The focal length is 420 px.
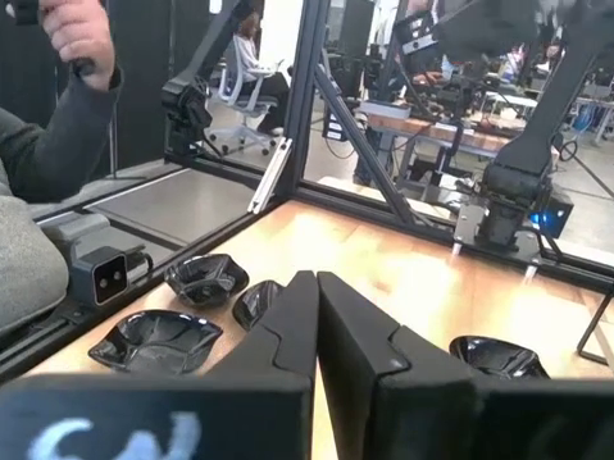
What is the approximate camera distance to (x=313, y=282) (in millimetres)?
98

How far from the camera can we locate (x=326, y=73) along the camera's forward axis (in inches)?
26.74

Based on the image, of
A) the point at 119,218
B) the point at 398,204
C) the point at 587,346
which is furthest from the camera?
the point at 119,218

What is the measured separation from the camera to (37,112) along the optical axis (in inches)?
81.06

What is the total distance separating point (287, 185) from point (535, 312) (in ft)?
1.389

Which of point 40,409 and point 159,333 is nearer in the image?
point 40,409

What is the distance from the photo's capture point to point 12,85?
1.909 metres

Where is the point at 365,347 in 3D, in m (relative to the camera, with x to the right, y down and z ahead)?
(0.009, 0.019, 0.068)

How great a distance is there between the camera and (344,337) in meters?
0.077

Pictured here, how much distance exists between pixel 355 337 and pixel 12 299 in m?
0.614

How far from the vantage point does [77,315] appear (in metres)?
0.373

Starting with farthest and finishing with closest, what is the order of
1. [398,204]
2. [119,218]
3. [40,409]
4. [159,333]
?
[119,218]
[398,204]
[159,333]
[40,409]

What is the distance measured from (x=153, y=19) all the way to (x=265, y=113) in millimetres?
1214

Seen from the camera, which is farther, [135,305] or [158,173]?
[158,173]

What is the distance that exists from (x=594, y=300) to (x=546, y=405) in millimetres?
687

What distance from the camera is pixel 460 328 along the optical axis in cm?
49.2

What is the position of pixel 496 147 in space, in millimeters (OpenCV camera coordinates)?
(737, -321, 1685)

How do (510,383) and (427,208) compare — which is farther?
(427,208)

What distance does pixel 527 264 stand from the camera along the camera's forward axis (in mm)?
641

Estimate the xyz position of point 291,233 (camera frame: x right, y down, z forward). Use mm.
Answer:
(-25, 6, 639)

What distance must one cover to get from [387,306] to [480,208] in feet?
0.946

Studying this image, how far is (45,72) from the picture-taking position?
2032mm

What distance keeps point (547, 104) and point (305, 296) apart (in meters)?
0.649
